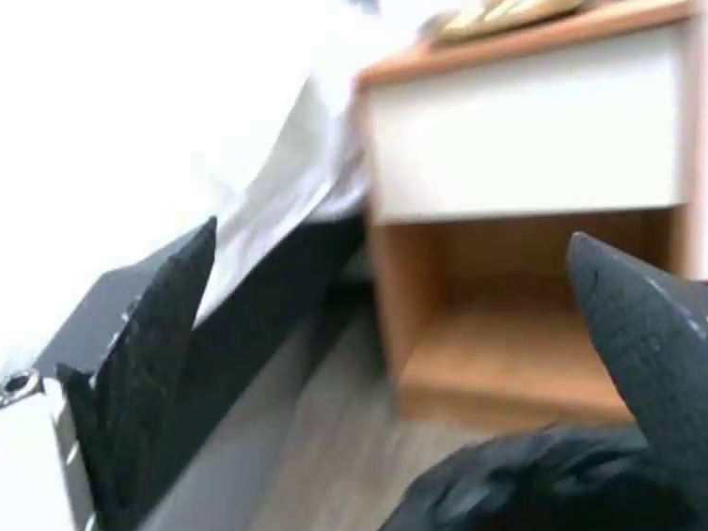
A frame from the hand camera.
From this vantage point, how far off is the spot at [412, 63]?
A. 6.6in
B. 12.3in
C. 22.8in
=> C
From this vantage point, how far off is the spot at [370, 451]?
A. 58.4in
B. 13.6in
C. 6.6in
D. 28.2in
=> D
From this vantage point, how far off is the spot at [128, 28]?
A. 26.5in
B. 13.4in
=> B
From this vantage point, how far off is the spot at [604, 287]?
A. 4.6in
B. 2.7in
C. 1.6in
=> A
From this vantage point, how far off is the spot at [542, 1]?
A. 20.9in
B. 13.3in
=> A
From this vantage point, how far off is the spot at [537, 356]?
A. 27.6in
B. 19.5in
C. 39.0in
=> A
